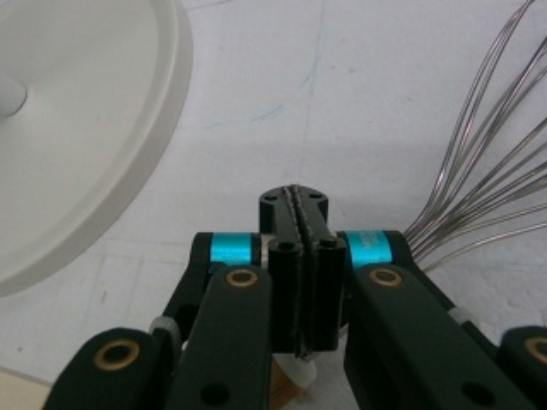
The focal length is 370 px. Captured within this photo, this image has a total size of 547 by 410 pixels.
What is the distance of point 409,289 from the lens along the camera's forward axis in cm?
6.8

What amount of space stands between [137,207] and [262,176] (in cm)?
5.7

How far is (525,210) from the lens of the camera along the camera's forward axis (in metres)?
0.104

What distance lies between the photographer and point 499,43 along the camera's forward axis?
0.125m

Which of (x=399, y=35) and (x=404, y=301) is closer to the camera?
(x=404, y=301)

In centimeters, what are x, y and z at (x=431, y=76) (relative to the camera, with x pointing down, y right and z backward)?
(-4.4, 5.3, -12.8)

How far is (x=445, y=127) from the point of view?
120mm

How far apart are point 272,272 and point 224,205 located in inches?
2.51

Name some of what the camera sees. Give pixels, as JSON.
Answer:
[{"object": "wire whisk", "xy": [513, 161]}]

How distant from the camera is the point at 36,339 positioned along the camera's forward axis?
0.470 ft

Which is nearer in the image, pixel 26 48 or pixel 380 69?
pixel 380 69

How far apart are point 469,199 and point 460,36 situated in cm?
5.9

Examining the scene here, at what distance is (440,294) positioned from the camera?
0.074m

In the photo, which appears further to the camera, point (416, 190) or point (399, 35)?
point (399, 35)

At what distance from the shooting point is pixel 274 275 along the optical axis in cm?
7.7

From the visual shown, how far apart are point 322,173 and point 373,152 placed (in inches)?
0.71

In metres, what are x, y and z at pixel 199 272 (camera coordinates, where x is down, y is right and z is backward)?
(0.015, -0.016, -0.080)

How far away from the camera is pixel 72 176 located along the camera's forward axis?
0.151 m
